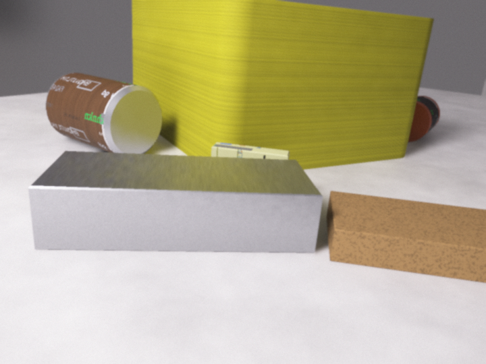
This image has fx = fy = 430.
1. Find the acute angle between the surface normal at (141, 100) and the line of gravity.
90 degrees
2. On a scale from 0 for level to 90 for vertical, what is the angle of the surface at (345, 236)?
90 degrees
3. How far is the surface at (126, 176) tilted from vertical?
90 degrees
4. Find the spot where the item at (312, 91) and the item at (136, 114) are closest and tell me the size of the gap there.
21 millimeters
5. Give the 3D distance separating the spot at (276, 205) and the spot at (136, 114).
221 millimeters
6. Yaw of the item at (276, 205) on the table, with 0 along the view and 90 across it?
82 degrees
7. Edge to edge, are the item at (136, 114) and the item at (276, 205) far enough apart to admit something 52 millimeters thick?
yes
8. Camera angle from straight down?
70 degrees
